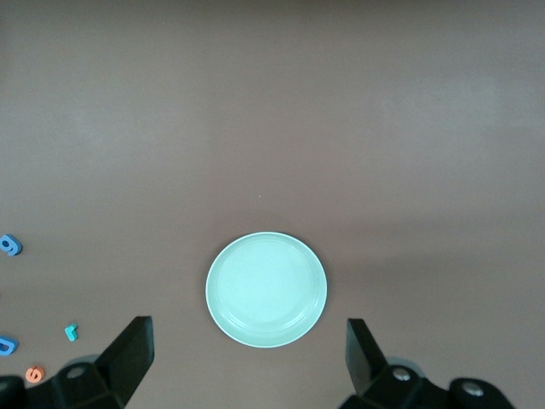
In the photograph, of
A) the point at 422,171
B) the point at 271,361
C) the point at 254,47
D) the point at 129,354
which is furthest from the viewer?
the point at 271,361

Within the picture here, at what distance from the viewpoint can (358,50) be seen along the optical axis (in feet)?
1.69

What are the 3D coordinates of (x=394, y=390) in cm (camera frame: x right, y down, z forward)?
(3.5, 5.5, 9.6)

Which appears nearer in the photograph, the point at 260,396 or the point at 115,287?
the point at 115,287

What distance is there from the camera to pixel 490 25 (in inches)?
20.45

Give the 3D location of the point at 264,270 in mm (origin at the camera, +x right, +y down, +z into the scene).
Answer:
(-17, 109, 555)

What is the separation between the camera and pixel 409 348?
586 mm

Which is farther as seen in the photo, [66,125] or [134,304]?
[134,304]

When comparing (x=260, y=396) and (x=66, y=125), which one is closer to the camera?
(x=66, y=125)

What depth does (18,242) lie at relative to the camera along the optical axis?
0.53m

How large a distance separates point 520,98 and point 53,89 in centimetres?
74.8

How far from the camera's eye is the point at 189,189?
534 mm

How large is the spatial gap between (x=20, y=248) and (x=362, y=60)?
0.63 meters

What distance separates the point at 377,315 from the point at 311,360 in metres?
0.14

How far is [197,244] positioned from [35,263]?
0.27m

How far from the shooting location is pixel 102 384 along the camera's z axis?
0.345 feet

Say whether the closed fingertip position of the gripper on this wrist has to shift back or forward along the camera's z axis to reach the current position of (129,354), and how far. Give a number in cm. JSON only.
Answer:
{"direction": "back", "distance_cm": 4.0}

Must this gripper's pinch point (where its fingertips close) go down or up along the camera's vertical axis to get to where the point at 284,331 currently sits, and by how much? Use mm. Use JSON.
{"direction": "down", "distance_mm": 156}

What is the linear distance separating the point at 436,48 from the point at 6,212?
2.422ft

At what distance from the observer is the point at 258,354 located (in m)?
0.58

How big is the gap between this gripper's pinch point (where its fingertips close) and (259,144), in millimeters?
398

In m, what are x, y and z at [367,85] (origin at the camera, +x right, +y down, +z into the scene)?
(0.148, -0.192, 0.524)

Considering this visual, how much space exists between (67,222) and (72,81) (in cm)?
22.3

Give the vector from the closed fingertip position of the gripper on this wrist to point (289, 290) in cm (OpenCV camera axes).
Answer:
(3.5, 8.4, 39.7)

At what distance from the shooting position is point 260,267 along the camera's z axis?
554 millimetres

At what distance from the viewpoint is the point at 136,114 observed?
1.689 feet

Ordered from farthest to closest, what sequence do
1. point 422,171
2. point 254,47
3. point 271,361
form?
1. point 271,361
2. point 422,171
3. point 254,47
